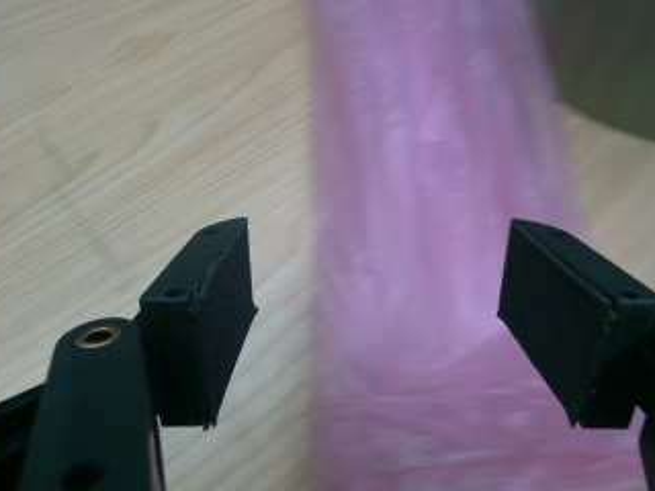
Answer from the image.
### For this image, determine the depth of the bag at 430,254. Report lengths in centimetres.
17.7 centimeters.

### closer to camera: the spot at 439,369 or the spot at 561,78?
The spot at 439,369.

### Depth reading at the spot at 74,80? Report lengths in centimetres.
24.9 centimeters.

### Depth estimate for the spot at 473,152, please. Report lengths in centimetres.
20.5 centimeters.

### What distance separates the bag at 430,254 from the spot at 5,422? Report lengths in centimetres.
14.4 centimeters.

### Given the spot at 68,363 and the spot at 103,185, return the one farther from the camera.
The spot at 103,185.

### How much distance separates the camera from the spot at 5,422? Report lengths in centimetres.
6.5 centimeters.

